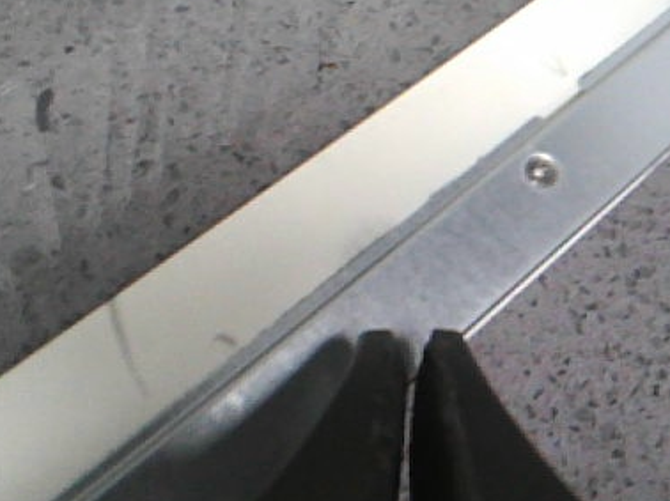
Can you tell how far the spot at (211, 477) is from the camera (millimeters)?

It's roughly 132 millimeters from the lens.

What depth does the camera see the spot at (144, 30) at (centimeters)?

Maybe 19.1 centimeters.

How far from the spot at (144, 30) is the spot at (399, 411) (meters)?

Roughly 0.127 meters in a straight line.

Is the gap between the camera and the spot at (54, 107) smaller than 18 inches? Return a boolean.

True

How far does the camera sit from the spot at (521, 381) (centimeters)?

Roughly 17.7 centimeters.

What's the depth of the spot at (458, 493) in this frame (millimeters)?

I'd estimate 78 millimeters.

